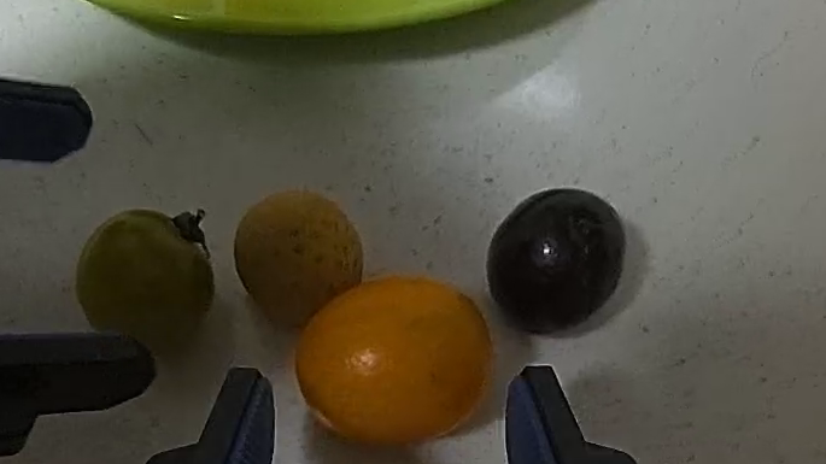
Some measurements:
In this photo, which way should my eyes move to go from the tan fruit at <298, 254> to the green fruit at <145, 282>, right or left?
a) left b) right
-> a
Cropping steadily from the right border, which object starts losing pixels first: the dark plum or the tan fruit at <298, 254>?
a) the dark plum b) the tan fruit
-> a
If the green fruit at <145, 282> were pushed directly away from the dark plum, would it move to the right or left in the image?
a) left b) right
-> a
